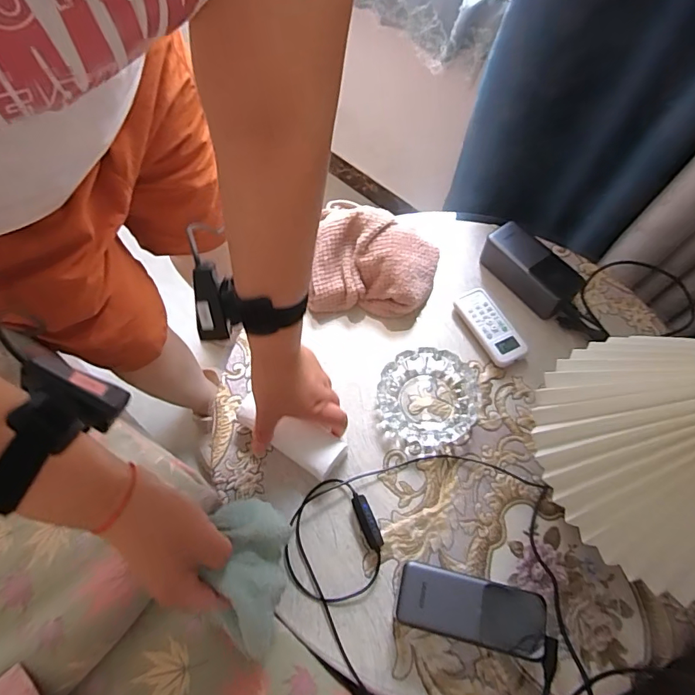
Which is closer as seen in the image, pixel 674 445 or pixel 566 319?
pixel 674 445

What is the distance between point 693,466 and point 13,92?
1.395 feet

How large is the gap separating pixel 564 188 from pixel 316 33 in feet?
2.104

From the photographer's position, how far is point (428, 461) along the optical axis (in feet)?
1.712

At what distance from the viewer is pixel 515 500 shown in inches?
19.69

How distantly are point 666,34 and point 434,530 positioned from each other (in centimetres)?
64.2

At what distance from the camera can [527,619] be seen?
1.320ft

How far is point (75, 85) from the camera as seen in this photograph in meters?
0.203

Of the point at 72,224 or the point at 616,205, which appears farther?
the point at 616,205

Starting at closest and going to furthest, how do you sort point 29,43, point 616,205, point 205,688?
point 29,43, point 205,688, point 616,205

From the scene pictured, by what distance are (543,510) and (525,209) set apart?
54.1 centimetres

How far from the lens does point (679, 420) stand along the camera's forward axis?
30.9 cm

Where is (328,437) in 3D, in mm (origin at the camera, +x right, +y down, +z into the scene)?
(-21, 100, 508)

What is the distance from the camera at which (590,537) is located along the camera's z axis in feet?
1.145

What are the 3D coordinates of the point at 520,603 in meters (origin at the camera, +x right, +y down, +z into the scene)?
(0.155, 0.230, 0.409)

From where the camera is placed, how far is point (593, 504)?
13.64 inches

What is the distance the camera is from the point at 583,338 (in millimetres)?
588

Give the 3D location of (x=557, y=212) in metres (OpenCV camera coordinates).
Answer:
(0.364, -0.234, 0.790)

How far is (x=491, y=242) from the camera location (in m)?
0.613

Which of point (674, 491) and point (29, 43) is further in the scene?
point (674, 491)

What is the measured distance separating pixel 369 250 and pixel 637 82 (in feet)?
1.373

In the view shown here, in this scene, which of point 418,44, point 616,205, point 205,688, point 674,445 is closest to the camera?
point 674,445

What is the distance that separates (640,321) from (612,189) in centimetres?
22.1
